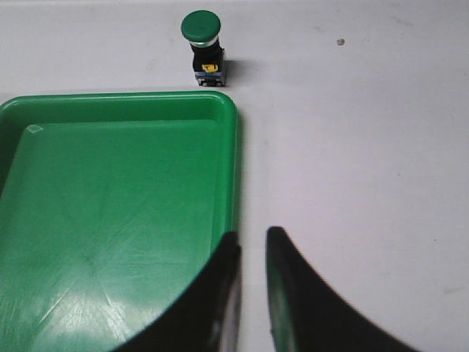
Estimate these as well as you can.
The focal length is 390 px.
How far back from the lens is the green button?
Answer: Approximately 36.8 cm.
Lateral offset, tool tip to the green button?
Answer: Should be 4.8 cm left.
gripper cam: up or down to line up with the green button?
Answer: I'd say up.
